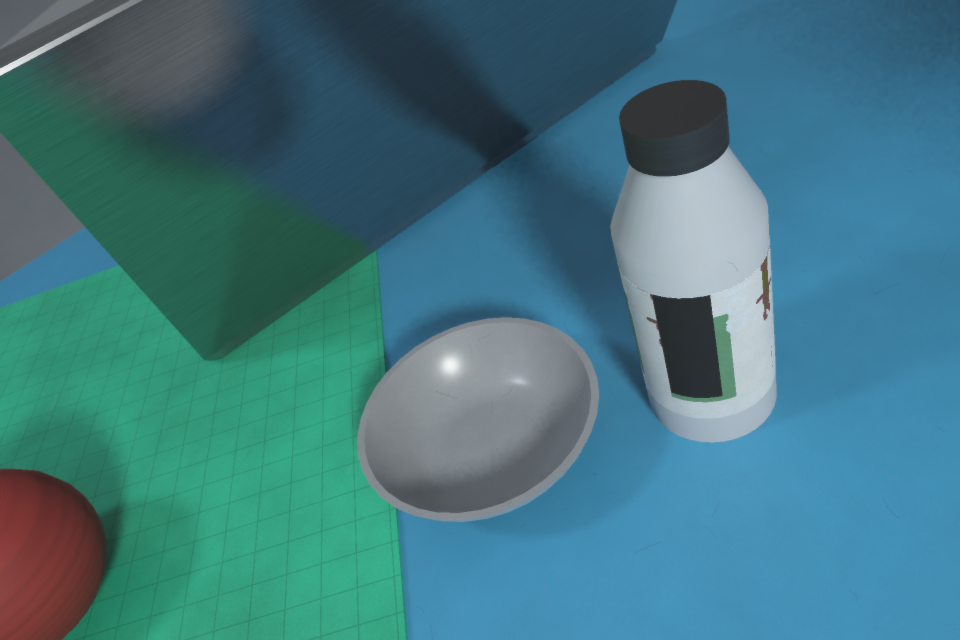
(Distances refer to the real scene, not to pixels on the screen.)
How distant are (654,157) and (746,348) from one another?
80 millimetres

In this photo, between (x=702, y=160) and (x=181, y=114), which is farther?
(x=181, y=114)

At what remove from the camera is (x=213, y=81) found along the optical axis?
0.256m

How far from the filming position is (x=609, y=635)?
24.5 centimetres

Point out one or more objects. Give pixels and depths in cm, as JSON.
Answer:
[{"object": "bottle", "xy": [695, 264], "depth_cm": 22.4}, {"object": "laptop", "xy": [291, 129], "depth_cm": 30.3}]

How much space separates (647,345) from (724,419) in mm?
42

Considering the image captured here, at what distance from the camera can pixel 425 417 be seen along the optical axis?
32.5cm

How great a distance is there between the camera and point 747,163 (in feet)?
1.298

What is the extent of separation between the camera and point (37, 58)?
0.206m

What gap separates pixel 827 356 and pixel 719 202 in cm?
11.4

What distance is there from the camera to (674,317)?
0.793 feet

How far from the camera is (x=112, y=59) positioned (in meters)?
0.222

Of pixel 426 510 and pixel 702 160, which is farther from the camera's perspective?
pixel 426 510

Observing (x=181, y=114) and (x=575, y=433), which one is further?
(x=575, y=433)

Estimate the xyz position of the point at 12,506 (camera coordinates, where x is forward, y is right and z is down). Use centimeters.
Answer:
(27.8, -17.4, 6.9)

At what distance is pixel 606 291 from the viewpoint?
1.178 ft

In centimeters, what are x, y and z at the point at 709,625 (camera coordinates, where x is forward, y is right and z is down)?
(23.8, 7.3, 9.7)

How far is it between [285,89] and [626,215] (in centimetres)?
14.0
